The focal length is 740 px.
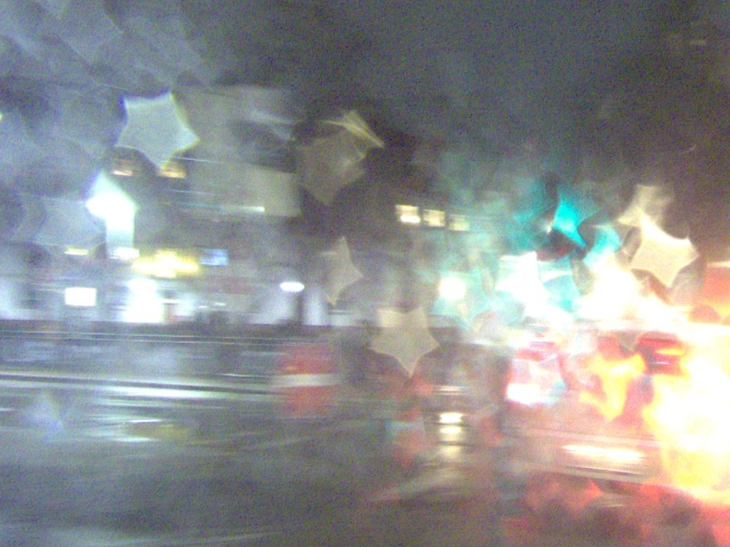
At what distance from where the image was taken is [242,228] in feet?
22.0

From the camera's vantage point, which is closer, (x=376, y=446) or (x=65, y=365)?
(x=376, y=446)

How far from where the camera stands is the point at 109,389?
15.7 m

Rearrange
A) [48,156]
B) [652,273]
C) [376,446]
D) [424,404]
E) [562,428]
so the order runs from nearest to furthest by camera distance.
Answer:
[562,428] < [376,446] < [424,404] < [652,273] < [48,156]

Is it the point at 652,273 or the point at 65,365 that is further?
the point at 652,273

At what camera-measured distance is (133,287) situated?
185ft

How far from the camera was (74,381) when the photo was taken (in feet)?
54.3

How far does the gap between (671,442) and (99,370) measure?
17169mm

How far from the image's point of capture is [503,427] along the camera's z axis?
4991mm

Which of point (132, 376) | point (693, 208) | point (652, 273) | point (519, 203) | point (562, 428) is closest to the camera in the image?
point (562, 428)

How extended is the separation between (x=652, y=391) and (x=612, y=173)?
873 inches

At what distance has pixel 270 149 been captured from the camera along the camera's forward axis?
22.1ft

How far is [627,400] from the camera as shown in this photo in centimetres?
443

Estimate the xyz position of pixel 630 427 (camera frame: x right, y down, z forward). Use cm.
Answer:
(166, 92, 441)

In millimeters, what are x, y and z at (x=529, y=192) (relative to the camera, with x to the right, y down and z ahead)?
(3013, -1440, 13402)

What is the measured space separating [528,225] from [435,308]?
4099 centimetres

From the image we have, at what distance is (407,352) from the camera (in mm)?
24829

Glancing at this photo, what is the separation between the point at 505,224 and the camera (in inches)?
534

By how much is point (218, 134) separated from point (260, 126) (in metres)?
0.36

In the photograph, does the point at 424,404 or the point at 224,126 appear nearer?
the point at 224,126

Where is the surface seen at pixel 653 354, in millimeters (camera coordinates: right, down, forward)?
(1874, 498, 4595)

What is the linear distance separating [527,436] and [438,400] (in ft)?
27.0

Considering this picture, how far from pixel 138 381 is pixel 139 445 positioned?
8.02 m
